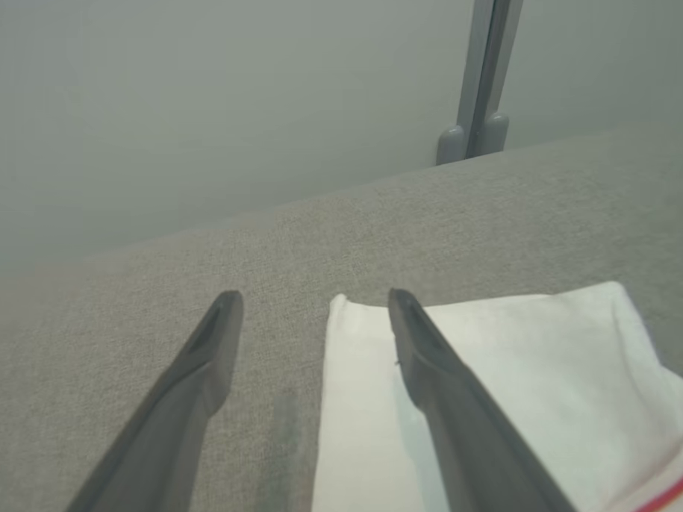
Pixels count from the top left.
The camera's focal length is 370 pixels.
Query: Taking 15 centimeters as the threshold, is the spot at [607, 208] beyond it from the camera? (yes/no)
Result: Yes
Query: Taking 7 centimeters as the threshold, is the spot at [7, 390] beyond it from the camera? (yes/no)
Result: Yes
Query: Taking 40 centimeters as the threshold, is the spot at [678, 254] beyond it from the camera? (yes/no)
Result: No
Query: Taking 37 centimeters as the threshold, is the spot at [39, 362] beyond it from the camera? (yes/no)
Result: No
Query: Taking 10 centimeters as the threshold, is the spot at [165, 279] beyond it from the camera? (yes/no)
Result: Yes
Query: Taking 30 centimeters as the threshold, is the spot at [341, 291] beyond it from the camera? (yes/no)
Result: No
